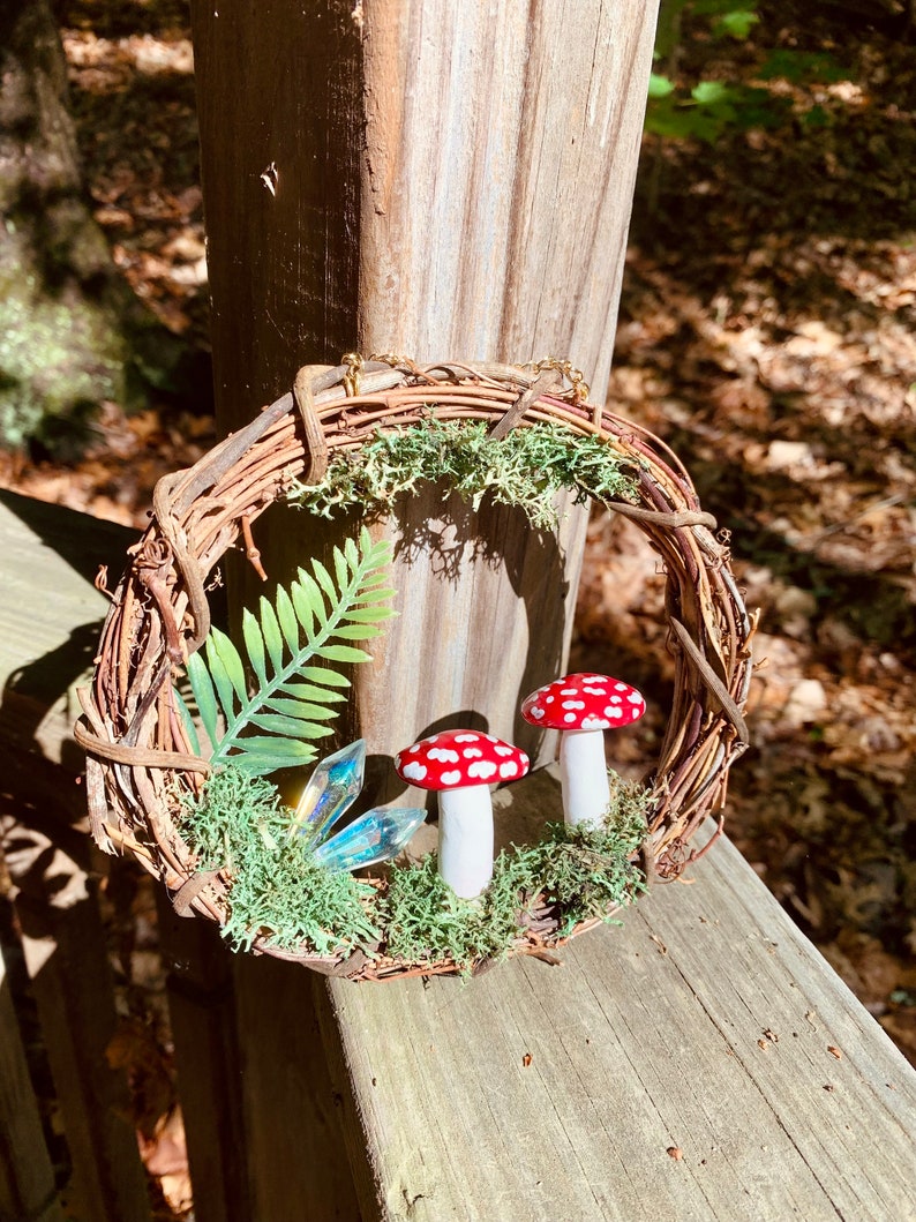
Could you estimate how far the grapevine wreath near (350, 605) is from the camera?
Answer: about 342 millimeters
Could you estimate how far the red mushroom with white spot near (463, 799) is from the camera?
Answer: about 345 millimeters
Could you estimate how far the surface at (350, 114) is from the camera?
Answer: about 300 millimeters
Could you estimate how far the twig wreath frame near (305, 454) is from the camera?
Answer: about 315 millimeters
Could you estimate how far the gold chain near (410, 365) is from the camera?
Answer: about 319 millimeters
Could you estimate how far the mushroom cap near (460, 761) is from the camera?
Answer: about 332 millimeters
